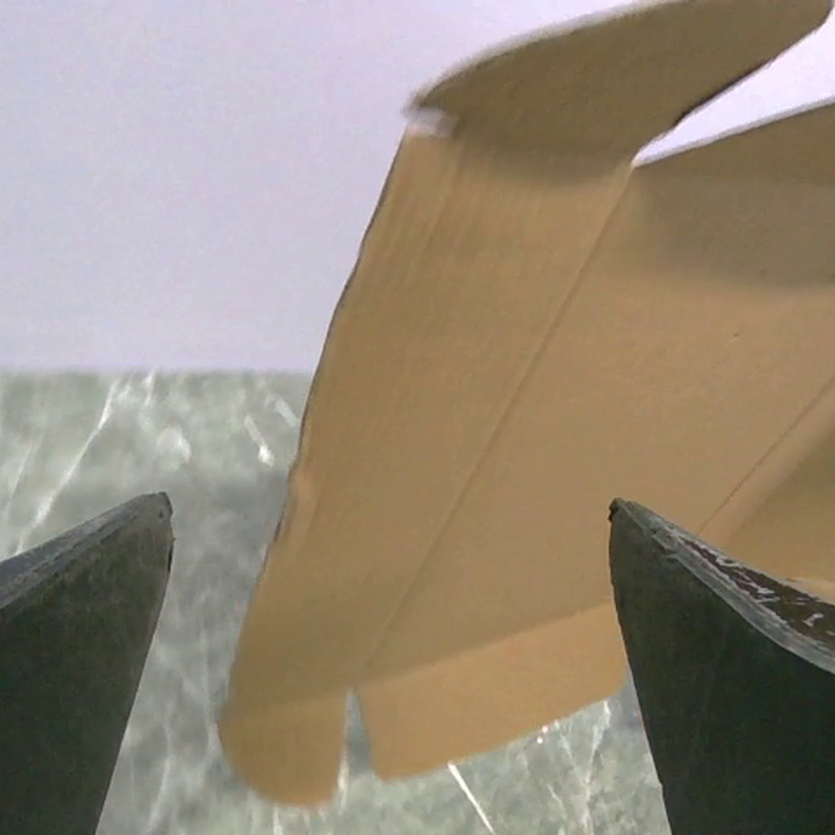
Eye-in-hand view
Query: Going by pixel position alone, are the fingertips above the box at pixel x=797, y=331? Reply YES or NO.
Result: NO.
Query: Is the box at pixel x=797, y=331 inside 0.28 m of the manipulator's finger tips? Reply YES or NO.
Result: YES.
